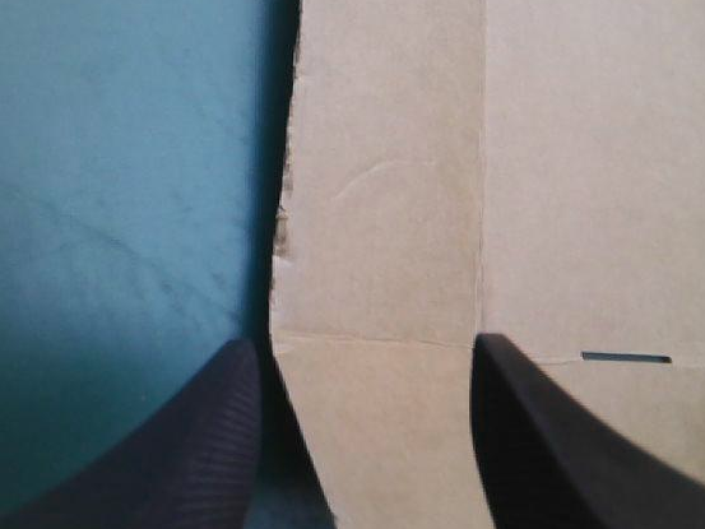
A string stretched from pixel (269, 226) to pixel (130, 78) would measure 69mm.
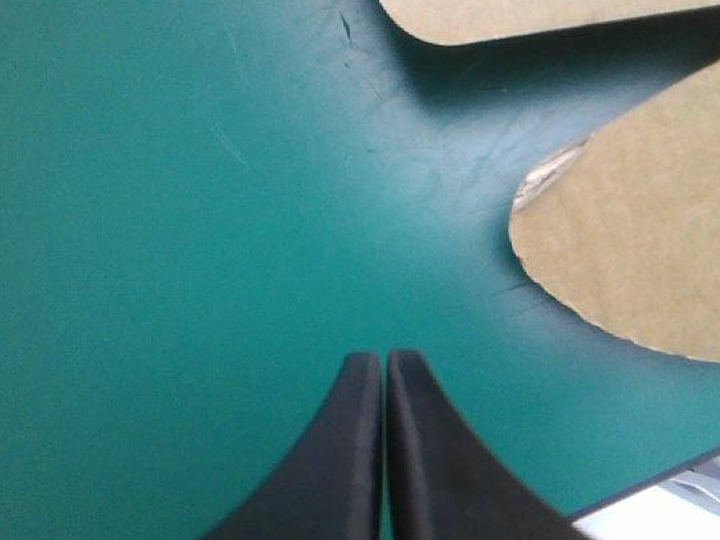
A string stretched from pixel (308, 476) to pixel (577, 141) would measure 154mm.
